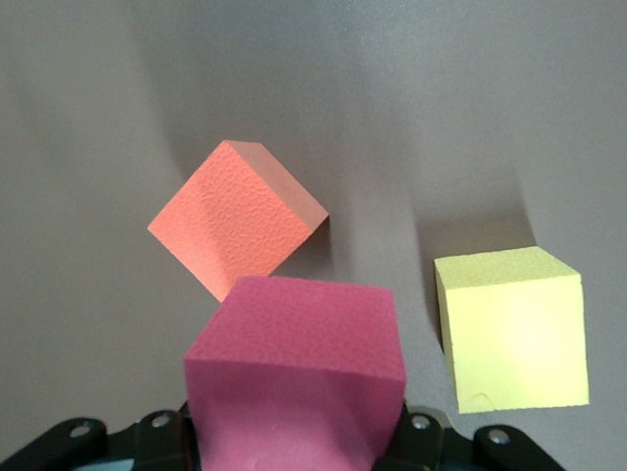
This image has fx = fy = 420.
**Question:** From the camera, how far is the surface at <102, 457>, in millimeters?
**Answer:** 107

**Question:** From the camera, how far is the surface at <546, 226>, in millimeters?
**Answer:** 234

**Question:** From the camera, how far is the surface at <486, 96>, in millimeters?
**Answer:** 227

**Question:** From the camera, how far is the surface at <391, 38>, in millimeters?
**Answer:** 231

**Question:** From the camera, how far is the surface at <222, 146>, in millimeters?
**Answer:** 198

**Question:** From the camera, how far is the surface at <58, 128>, in millimeters?
**Answer:** 276

**Question:** Quick one: depth of the surface at <58, 111>, in millimeters?
**Answer:** 274

